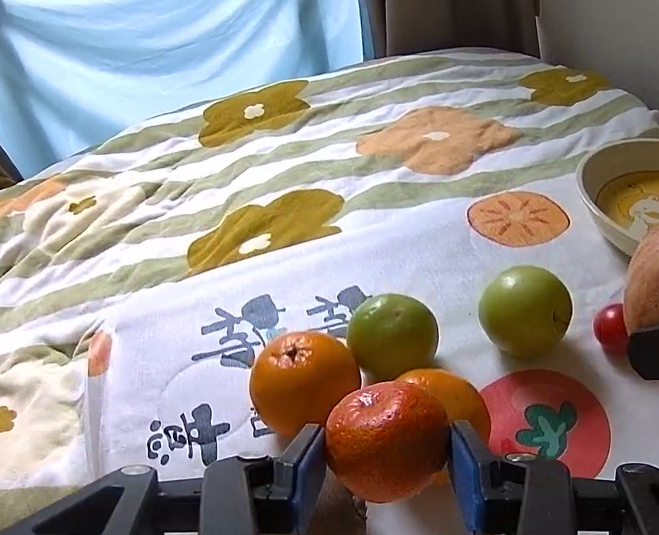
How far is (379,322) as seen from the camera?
28.3cm

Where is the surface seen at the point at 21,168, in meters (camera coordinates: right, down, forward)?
(-0.989, -0.331, 1.485)

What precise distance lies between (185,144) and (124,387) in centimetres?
91.0

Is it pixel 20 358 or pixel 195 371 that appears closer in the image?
pixel 195 371

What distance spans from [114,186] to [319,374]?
91.8 centimetres

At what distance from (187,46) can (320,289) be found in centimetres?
134.3

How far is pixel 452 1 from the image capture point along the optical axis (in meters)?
1.43

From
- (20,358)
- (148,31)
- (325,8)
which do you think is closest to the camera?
(20,358)

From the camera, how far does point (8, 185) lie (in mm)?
1390

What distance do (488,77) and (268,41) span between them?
70.8 centimetres

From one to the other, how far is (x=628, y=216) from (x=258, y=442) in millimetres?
327

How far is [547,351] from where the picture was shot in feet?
0.94

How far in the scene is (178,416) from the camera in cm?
31.3

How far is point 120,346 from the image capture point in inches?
14.82

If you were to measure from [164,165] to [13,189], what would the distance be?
0.43m

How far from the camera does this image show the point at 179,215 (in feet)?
3.04

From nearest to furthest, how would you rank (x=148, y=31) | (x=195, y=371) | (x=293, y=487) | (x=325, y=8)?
(x=293, y=487) < (x=195, y=371) < (x=148, y=31) < (x=325, y=8)

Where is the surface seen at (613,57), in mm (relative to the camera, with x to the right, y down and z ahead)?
(722, -571, 1176)

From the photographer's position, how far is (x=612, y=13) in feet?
3.65

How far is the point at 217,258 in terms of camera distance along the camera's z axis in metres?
0.77

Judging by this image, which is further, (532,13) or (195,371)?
(532,13)

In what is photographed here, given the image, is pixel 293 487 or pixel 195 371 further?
pixel 195 371

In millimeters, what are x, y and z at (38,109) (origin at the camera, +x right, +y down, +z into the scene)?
(-899, -496, 1411)
